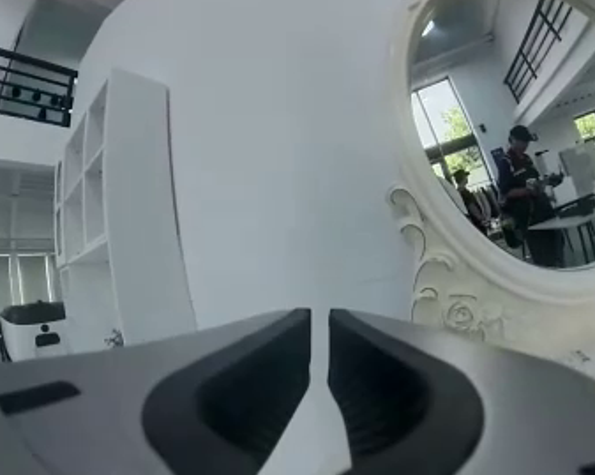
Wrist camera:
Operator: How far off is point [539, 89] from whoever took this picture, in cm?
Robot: 31.9 cm.
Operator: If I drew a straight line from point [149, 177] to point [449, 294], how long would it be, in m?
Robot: 0.966 m.
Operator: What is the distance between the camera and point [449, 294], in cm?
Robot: 39.9 cm.
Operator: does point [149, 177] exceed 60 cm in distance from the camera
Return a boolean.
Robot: True
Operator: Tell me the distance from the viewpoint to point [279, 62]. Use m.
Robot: 0.630 m.
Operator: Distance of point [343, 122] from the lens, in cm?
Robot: 54.5 cm.
